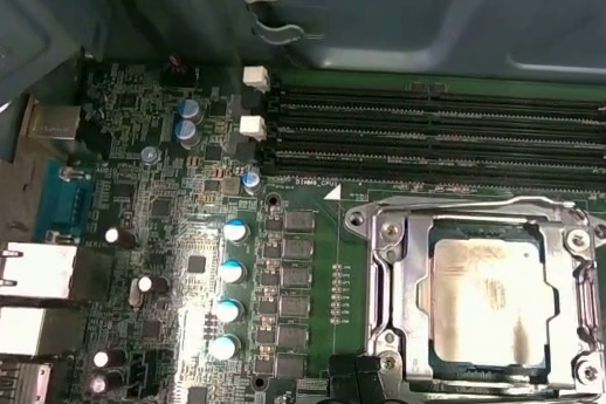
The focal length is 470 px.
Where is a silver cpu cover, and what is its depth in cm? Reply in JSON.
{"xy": [483, 289], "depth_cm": 16.3}
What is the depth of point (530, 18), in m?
0.157
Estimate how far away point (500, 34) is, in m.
0.167
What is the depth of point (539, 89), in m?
0.189
